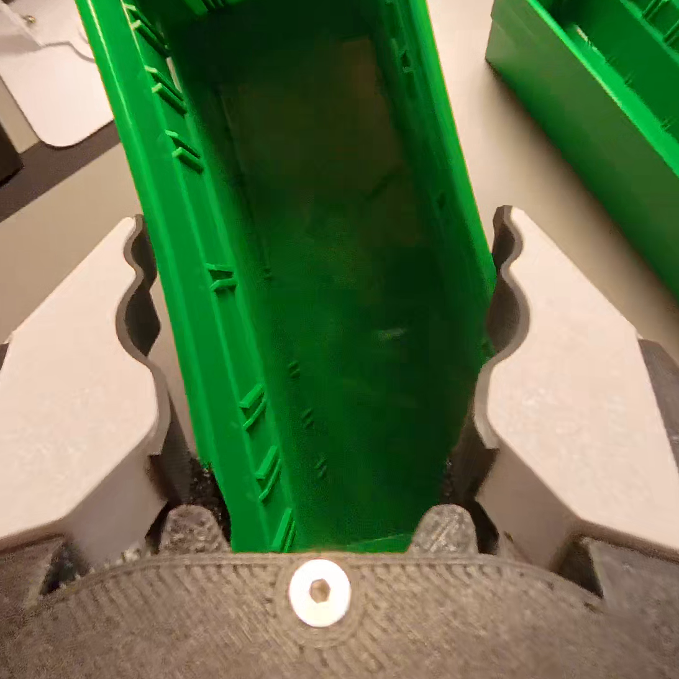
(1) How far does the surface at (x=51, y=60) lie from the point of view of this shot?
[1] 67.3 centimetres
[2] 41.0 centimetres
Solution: 2
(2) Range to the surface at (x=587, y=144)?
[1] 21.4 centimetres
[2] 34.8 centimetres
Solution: 2
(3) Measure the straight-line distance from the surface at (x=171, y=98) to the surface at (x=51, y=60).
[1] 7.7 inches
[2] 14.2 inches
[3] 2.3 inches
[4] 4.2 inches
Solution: 2
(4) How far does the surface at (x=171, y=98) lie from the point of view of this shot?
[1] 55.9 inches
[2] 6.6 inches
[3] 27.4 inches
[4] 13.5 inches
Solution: 2
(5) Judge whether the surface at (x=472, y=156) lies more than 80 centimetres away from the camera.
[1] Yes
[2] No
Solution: 2
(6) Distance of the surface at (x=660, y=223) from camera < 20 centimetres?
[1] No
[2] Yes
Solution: 1
